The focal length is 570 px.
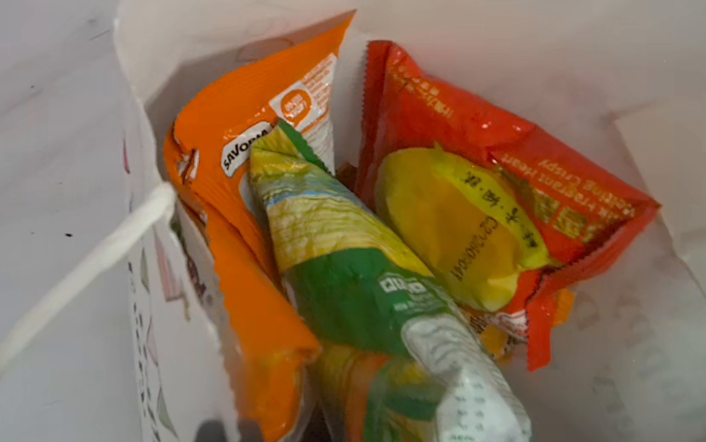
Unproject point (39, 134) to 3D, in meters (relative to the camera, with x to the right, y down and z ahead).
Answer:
(-0.232, -0.058, 0.385)

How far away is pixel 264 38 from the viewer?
0.547 feet

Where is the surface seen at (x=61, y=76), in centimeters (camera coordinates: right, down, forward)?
(-23.0, -10.6, 40.8)

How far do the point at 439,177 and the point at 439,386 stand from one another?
0.07 m

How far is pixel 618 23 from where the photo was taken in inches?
6.72

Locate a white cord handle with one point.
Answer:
(25, 332)

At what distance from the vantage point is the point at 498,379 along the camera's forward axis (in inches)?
5.54

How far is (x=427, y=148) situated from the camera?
0.624 ft

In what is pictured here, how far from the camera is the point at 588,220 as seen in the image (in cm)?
17.7

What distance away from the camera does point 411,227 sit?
0.623 ft

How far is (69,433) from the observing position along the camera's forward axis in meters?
0.33

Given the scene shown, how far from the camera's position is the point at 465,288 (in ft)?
0.61

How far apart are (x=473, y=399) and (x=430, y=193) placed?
7.0 cm
